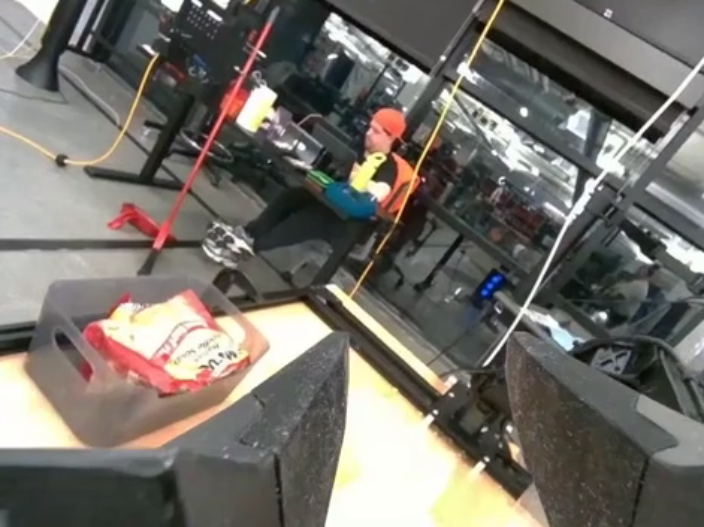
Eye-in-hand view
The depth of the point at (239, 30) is 2.28m.
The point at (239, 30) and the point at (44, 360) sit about 2.20m from each other.
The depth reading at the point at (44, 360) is 0.43m.
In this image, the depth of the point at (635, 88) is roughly 2.77m.
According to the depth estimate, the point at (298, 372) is 0.08m from the camera.
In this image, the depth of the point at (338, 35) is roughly 3.36m.
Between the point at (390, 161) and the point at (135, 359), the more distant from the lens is the point at (390, 161).
